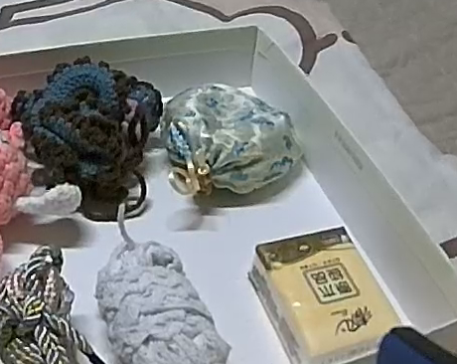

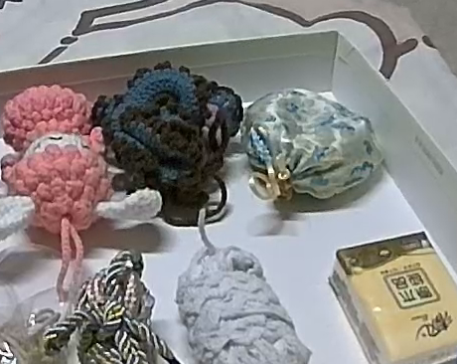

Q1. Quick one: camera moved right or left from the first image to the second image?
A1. left

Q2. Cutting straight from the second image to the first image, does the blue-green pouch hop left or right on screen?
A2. left

